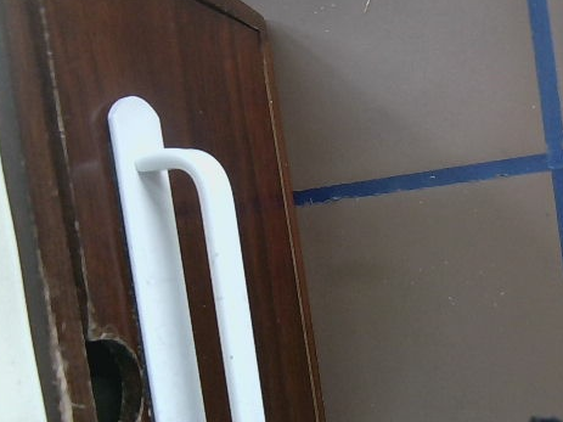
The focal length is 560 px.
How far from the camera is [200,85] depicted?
0.273 m

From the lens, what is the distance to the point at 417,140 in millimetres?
330

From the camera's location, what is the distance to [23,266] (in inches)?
6.80

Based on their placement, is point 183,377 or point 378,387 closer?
point 183,377

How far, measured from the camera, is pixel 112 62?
213 mm

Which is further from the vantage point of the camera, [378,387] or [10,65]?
[378,387]

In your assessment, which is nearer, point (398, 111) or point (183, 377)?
point (183, 377)

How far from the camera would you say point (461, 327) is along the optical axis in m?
0.326

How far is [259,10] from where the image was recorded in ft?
1.201

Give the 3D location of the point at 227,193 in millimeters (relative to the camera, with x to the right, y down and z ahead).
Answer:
(-19, -6, 206)

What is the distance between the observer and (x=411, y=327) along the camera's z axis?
13.33 inches

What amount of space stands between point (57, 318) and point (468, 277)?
0.759 feet

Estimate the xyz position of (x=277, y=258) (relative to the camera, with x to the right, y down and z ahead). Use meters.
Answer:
(-0.002, 0.028, 0.332)

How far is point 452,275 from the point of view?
326 millimetres

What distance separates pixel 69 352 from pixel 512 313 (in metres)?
0.241

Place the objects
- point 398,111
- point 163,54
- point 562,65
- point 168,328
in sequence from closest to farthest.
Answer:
point 168,328, point 163,54, point 562,65, point 398,111

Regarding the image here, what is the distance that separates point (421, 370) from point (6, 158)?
10.25 inches

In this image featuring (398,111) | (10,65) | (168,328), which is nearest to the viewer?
(10,65)

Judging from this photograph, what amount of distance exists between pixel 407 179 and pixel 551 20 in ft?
0.375

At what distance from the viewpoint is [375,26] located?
33.6 cm

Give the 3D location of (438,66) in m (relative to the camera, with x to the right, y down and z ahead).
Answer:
(0.090, -0.083, 0.323)

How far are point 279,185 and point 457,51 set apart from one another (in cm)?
12.9

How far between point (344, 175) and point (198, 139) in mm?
116
